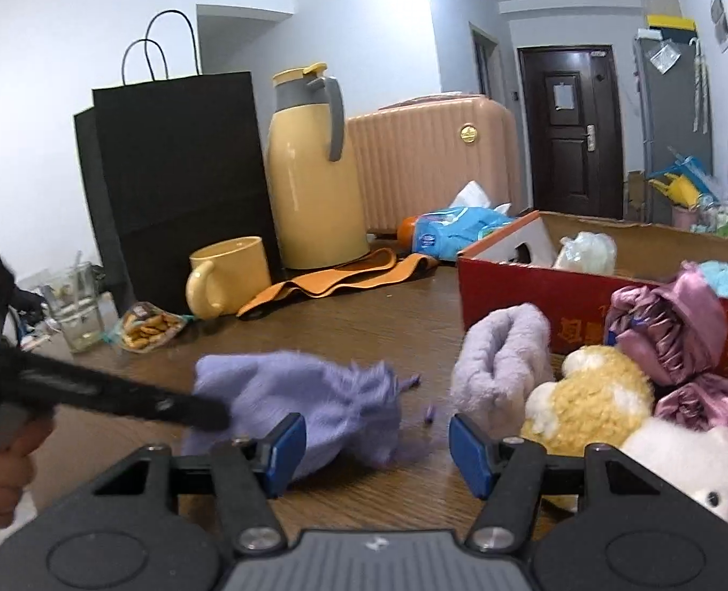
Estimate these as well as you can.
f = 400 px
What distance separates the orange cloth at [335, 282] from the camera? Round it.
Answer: 0.50 meters
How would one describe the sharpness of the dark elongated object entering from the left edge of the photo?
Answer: Blurred
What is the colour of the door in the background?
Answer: Dark brown
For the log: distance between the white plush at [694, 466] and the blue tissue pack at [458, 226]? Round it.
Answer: 0.44 meters
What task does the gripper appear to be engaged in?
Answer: Handling soft items on a table
